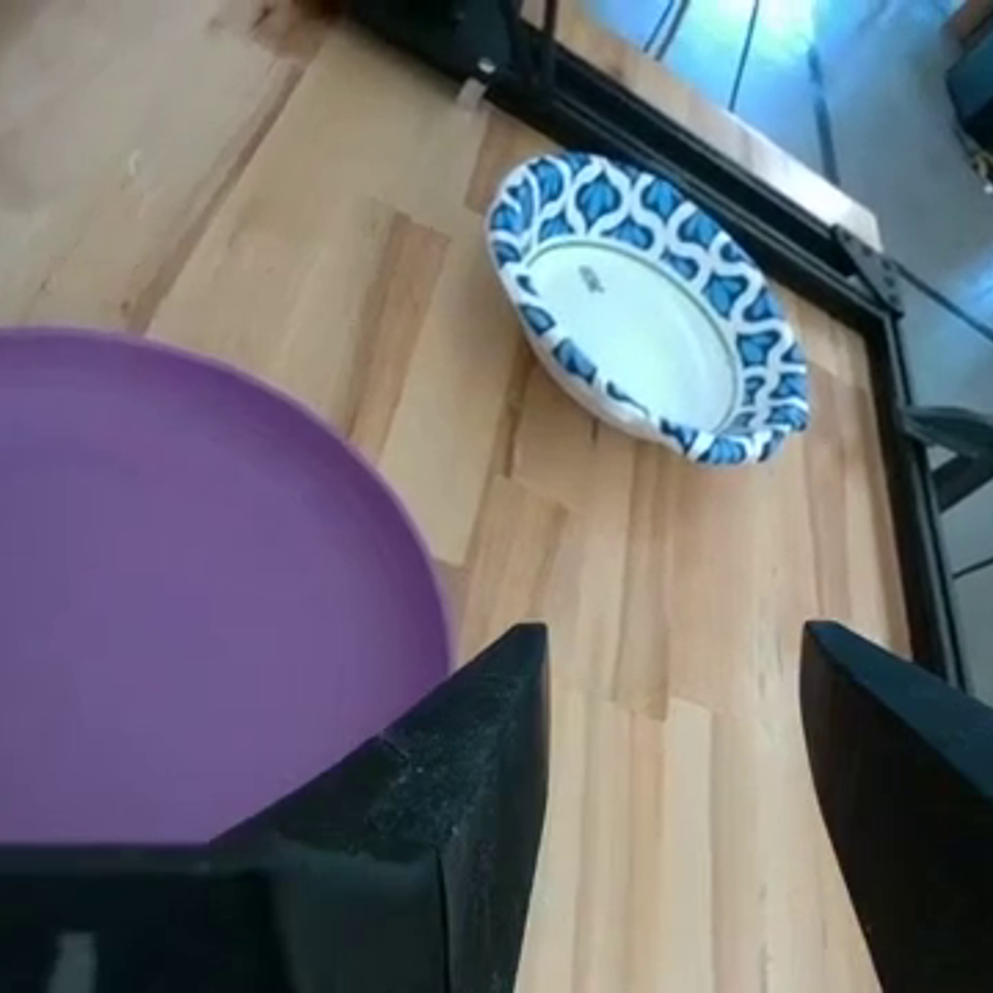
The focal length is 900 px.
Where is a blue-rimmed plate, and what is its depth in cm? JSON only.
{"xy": [657, 332], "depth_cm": 48.1}
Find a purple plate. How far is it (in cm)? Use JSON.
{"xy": [70, 553], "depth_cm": 25.7}
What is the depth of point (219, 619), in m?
0.270
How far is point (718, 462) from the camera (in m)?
0.394
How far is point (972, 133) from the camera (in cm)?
413.8
